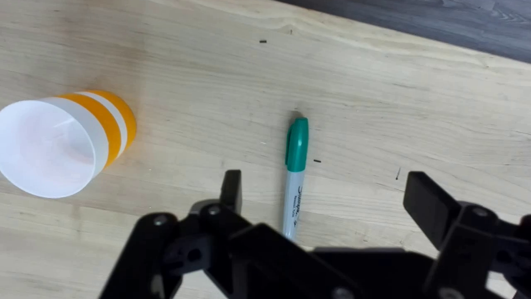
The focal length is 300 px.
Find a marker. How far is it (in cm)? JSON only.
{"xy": [297, 132], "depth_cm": 28.3}
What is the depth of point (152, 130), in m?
0.298
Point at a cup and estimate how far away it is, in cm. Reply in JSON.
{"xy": [67, 132], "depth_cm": 28.4}
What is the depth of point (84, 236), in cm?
33.4
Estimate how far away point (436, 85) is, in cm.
28.8
